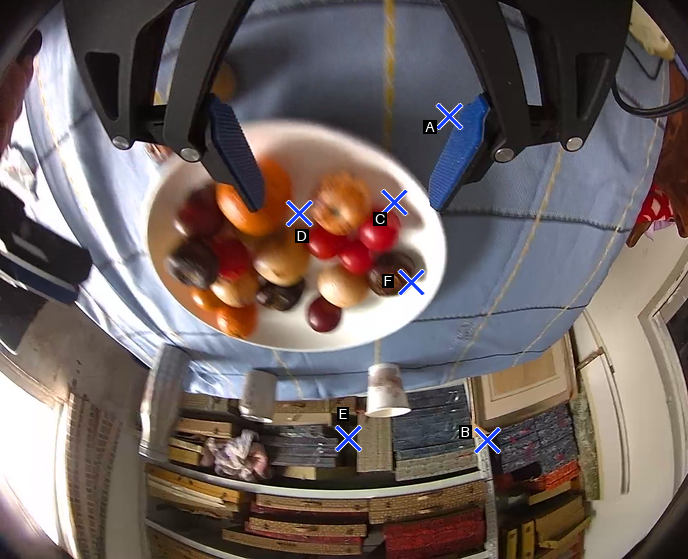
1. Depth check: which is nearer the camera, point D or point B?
Between point D and point B, the lens is nearest to point D.
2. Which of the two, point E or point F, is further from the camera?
Of point E and point F, the camera is farther from point E.
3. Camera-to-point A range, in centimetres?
The depth at point A is 14.6 cm.
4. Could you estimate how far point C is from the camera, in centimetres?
Along the camera's viewing axis, point C is 18.3 cm out.
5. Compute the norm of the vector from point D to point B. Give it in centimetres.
From point D to point B it is 137.5 cm.
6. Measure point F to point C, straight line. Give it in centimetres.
The estimated distance from point C to point F is 7.3 cm.
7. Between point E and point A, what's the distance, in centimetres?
The distance separating point E and point A is roughly 143.5 cm.
